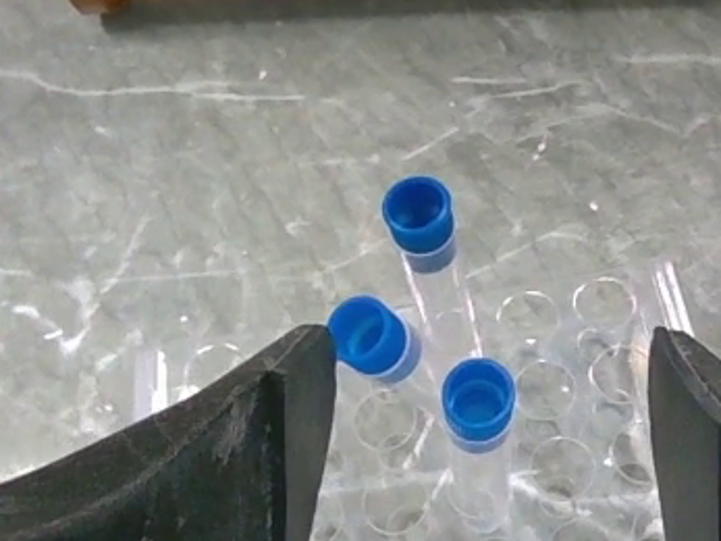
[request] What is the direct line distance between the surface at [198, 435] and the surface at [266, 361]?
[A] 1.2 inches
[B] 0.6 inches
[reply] [A] 1.2 inches
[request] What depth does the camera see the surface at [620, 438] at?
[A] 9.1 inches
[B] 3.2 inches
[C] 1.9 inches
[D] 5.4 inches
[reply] [A] 9.1 inches
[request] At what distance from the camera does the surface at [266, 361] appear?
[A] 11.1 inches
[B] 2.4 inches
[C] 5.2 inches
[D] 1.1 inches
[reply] [C] 5.2 inches
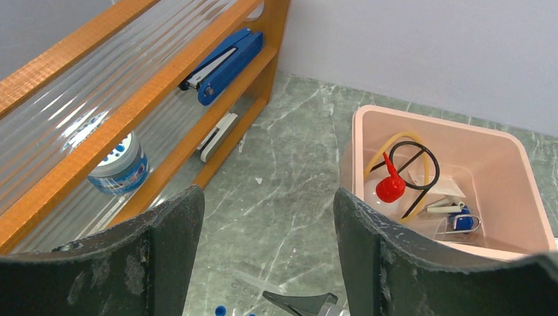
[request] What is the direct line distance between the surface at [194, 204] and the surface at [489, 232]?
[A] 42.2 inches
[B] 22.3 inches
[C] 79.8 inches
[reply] [B] 22.3 inches
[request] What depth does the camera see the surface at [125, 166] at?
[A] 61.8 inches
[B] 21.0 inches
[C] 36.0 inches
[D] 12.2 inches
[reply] [D] 12.2 inches
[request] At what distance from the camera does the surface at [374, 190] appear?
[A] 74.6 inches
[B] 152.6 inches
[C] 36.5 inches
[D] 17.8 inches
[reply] [D] 17.8 inches
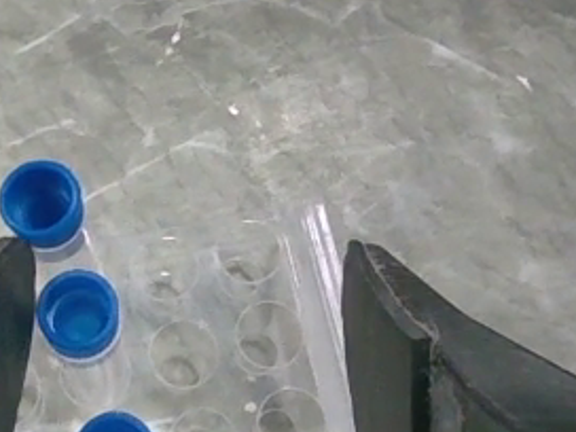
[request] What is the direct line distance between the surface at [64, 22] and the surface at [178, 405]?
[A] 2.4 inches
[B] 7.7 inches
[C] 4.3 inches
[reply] [C] 4.3 inches
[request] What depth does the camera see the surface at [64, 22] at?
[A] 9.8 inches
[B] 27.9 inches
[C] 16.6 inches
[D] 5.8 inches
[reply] [A] 9.8 inches
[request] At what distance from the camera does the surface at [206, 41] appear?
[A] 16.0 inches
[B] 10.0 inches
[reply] [B] 10.0 inches
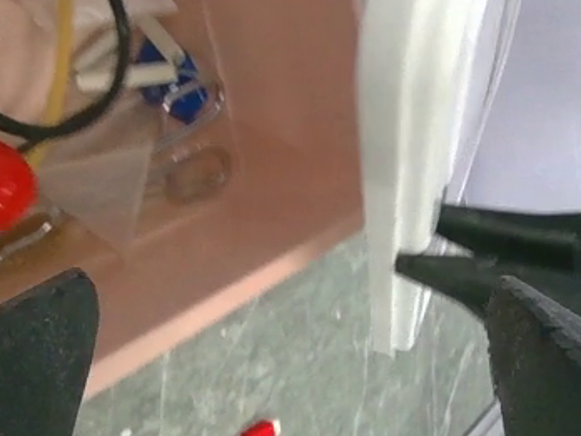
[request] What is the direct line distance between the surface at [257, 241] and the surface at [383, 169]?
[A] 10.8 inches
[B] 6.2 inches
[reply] [B] 6.2 inches
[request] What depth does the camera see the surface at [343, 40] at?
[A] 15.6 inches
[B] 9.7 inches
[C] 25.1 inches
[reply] [A] 15.6 inches
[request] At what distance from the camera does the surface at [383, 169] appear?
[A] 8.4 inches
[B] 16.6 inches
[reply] [A] 8.4 inches
